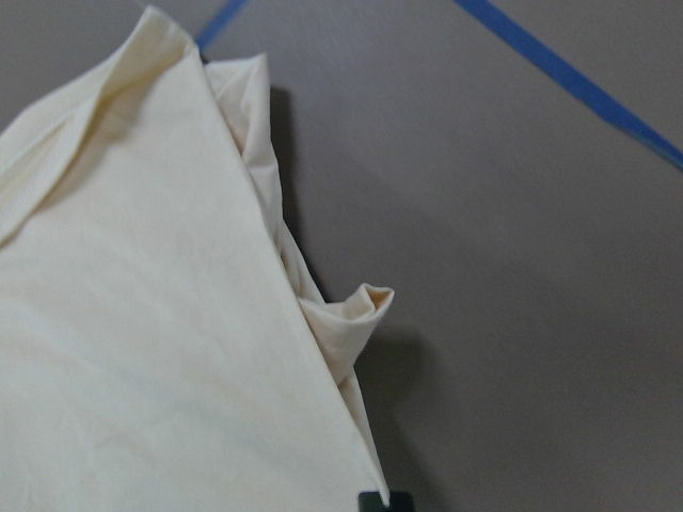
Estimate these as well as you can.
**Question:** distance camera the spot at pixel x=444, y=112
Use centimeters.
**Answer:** 23.8

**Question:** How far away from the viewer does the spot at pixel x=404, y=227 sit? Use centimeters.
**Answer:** 23.9

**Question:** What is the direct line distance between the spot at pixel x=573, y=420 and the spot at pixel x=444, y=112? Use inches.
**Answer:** 5.9

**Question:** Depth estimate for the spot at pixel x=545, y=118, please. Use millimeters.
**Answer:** 225

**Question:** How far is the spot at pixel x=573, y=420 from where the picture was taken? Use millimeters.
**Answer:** 211

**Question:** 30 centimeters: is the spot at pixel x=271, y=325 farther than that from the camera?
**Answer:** no

